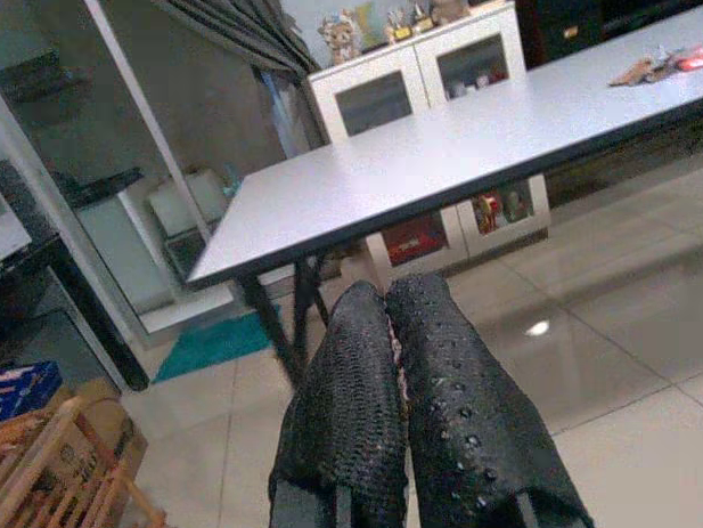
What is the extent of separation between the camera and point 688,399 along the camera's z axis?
949mm

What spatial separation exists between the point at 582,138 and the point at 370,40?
1247 millimetres

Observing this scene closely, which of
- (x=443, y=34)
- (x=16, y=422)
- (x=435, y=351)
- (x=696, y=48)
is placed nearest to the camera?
(x=435, y=351)

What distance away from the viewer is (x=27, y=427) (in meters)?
0.853

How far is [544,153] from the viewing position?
0.568 m

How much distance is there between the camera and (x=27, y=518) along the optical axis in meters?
0.887

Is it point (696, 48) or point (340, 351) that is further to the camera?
point (696, 48)

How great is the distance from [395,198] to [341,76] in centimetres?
94.0

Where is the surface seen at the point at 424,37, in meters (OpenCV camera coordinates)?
(0.224, -0.697, 1.410)

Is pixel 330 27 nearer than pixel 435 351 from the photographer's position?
No

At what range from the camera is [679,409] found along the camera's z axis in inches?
36.83

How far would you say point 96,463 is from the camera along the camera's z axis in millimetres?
1103

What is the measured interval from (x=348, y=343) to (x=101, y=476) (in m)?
1.263

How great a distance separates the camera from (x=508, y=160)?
586 millimetres

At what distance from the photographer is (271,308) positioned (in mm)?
667

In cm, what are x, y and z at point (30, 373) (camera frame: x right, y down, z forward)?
(-77.7, 26.5, 111.2)

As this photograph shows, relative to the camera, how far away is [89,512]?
872mm

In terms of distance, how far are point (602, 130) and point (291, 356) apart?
0.533 m

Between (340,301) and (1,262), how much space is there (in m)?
1.544

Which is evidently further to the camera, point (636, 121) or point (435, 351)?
point (636, 121)

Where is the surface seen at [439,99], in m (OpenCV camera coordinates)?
(0.283, -0.530, 1.484)

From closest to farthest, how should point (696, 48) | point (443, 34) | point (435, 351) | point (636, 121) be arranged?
point (435, 351), point (636, 121), point (696, 48), point (443, 34)

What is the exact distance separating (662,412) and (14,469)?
123.4 cm
